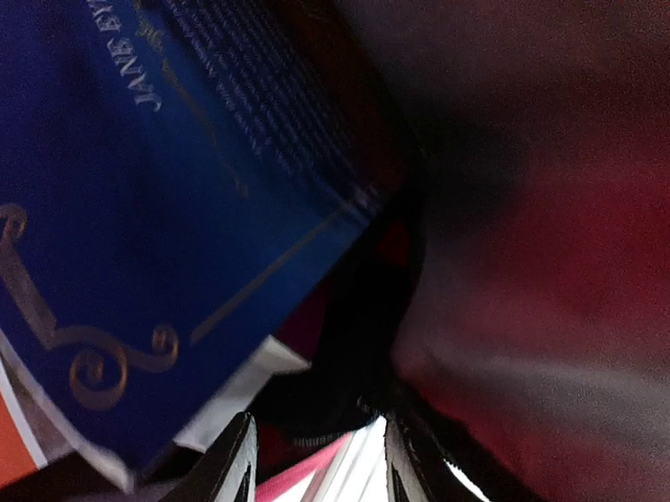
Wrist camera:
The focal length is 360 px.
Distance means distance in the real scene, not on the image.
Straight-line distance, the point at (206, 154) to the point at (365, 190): 6cm.
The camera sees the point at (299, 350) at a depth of 12cm.
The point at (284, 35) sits 11cm from the camera.
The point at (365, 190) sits 12cm from the camera.
